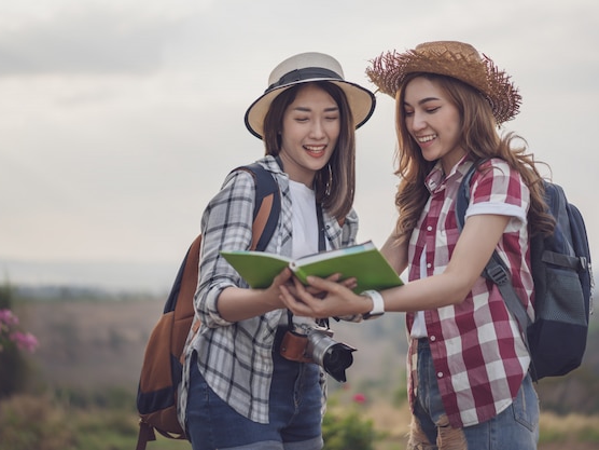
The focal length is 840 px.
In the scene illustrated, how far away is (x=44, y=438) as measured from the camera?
858 cm

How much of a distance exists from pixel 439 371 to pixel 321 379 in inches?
19.0

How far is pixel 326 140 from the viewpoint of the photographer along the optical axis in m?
3.07

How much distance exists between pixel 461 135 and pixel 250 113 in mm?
794

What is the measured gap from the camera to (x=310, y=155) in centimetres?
305

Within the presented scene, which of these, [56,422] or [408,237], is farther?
[56,422]

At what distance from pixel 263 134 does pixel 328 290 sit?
92 centimetres

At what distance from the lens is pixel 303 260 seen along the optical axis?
7.85 feet

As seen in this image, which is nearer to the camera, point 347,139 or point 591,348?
point 347,139

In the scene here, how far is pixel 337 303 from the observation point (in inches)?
98.4

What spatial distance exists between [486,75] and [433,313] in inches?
34.0

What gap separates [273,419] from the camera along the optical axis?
9.31ft

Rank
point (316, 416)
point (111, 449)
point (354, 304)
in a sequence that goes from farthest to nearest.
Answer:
point (111, 449)
point (316, 416)
point (354, 304)

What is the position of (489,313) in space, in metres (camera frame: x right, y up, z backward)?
(0.63, -0.29, -2.78)

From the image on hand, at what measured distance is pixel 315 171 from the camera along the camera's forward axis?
3.18 m

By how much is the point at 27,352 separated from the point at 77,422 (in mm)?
910

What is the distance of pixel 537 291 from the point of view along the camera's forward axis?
2.89m

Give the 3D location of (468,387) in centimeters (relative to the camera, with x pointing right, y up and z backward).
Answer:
(56, -54, -278)

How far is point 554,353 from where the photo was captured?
2840 millimetres

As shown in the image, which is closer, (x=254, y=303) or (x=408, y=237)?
(x=254, y=303)

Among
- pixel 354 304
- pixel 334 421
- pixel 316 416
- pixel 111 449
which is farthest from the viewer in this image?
pixel 111 449

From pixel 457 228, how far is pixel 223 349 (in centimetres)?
89

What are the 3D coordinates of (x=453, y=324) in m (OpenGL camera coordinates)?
(0.52, -0.33, -2.82)
